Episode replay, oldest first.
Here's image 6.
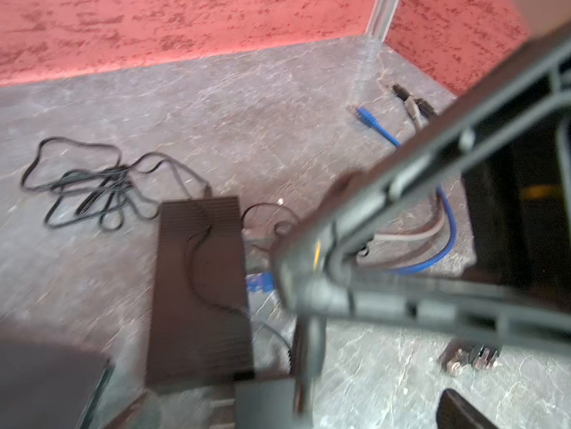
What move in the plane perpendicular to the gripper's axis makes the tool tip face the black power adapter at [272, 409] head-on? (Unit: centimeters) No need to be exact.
The move is 1 cm to the left and 8 cm down.

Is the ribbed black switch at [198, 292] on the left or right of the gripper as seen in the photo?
Easy: left.

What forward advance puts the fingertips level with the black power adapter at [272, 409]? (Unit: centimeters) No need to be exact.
5 cm along the approach axis.

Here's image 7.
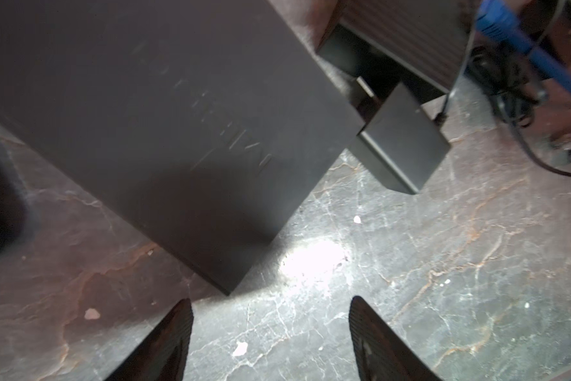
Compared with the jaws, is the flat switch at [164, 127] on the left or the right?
For the flat switch at [164, 127], it's left.

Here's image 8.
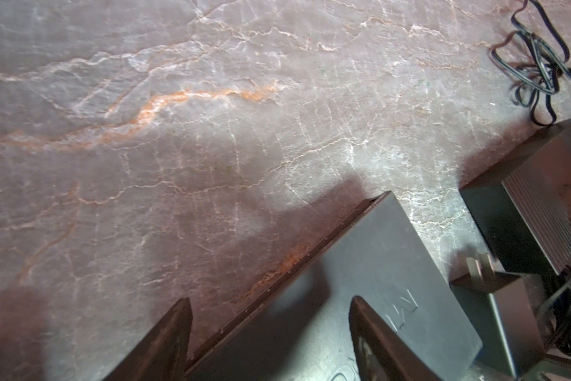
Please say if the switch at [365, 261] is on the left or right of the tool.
Should be right.

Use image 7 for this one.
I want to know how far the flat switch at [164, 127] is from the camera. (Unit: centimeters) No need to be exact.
It's about 9 cm away.

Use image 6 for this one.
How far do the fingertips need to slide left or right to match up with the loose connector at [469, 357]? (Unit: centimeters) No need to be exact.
Roughly 15 cm to the right.

